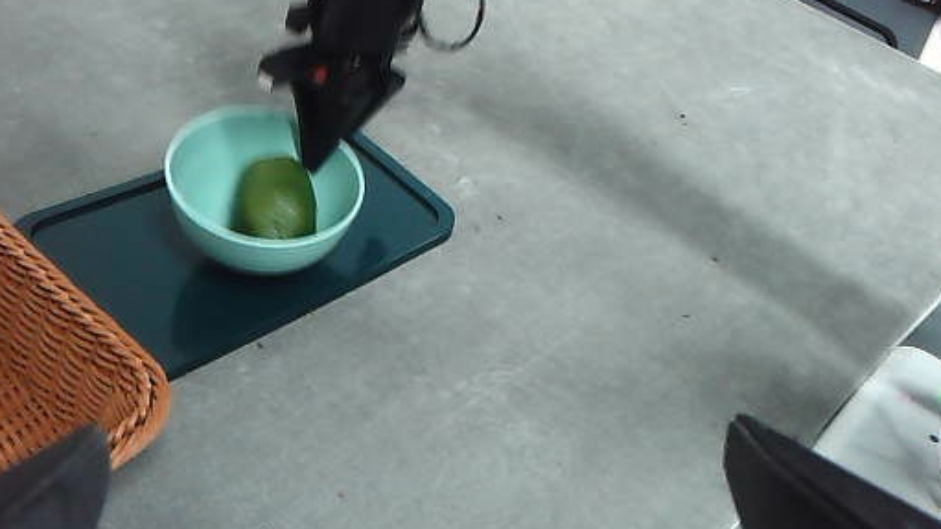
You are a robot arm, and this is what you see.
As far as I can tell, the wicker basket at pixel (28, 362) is 0.45 m from the camera.
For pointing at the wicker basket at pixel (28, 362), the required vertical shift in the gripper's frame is down.
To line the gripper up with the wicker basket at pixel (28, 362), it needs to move 0.21 m to the left.
